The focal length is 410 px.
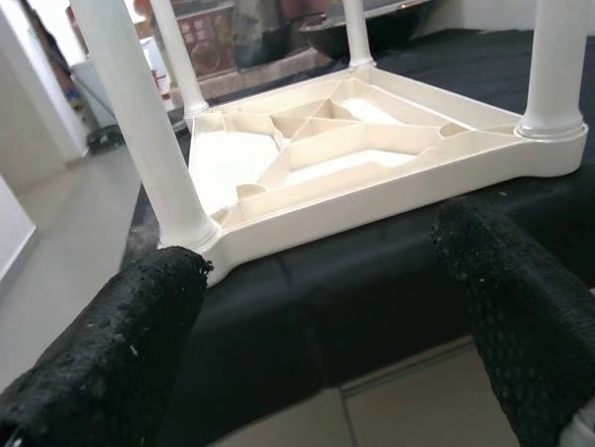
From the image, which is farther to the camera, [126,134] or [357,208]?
[357,208]

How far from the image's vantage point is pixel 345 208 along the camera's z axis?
1.127 ft

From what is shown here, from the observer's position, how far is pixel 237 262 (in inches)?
13.45

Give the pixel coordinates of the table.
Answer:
[373, 155]

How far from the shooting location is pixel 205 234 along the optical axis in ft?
1.04

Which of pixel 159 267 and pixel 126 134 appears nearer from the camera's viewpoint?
pixel 159 267

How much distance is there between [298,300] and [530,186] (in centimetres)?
22.2

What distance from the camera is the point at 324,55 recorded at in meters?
1.15

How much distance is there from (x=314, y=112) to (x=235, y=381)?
0.40 m

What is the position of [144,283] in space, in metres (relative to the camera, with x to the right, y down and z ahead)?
(-0.029, 0.011, 0.074)

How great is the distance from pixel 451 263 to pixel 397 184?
0.26m

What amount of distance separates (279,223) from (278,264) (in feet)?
0.11

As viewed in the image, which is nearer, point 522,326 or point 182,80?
point 522,326

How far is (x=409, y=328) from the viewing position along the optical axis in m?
0.34

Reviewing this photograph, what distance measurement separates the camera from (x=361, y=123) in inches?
19.18

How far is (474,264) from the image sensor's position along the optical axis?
0.277 feet

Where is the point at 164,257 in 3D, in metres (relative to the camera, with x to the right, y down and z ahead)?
(-0.029, 0.007, 0.087)

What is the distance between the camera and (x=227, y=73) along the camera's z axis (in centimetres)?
134.0
